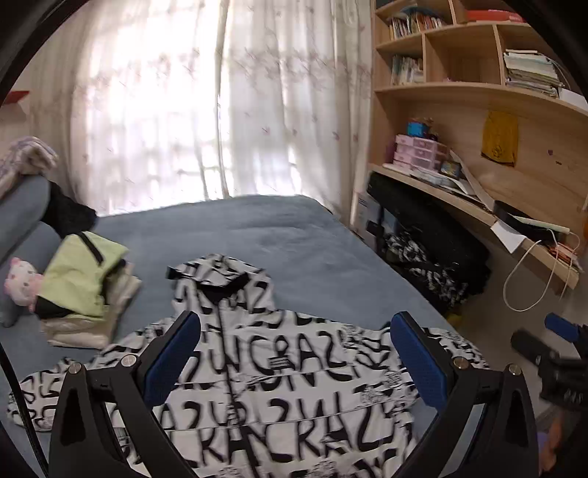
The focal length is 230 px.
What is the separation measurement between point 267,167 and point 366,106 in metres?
0.707

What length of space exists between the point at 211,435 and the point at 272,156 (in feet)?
4.273

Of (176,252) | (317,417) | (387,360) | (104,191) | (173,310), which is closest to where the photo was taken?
(317,417)

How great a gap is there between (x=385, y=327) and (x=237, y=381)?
381 mm

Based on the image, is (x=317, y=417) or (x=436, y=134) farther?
(x=436, y=134)

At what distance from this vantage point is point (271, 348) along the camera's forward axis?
474 millimetres

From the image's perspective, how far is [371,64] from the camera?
92.2 centimetres

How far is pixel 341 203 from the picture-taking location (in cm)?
136.3

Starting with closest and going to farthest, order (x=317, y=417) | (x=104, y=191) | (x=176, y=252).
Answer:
(x=317, y=417), (x=176, y=252), (x=104, y=191)

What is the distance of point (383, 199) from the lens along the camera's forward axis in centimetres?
110.0

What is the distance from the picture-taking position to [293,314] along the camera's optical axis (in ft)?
1.869

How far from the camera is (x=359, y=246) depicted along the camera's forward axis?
2.898ft

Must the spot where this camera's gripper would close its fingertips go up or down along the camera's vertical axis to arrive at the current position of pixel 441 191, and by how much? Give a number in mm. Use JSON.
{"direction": "up", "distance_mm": 266}

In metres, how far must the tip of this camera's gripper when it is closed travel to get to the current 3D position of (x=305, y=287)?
0.542

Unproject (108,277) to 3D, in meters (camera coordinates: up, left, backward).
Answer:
(-0.073, 0.487, -0.445)

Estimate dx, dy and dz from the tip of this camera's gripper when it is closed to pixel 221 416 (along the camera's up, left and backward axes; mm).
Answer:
(-275, 134, -190)

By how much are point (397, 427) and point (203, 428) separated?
0.355 metres

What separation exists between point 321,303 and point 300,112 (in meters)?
1.061

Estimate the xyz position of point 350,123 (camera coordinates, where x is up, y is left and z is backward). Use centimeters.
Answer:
(73.2, -33.3, -114.3)

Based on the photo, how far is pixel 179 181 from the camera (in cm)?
117.3

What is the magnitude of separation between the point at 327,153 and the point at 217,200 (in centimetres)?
70.1

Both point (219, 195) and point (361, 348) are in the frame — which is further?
point (219, 195)

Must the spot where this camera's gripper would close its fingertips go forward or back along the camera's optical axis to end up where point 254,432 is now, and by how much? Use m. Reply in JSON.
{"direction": "forward", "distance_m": 0.169}

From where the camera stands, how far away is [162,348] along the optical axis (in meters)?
0.072

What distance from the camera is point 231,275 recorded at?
65.6 cm

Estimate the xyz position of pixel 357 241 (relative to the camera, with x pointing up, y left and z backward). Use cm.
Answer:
(3.5, -26.7, -91.4)
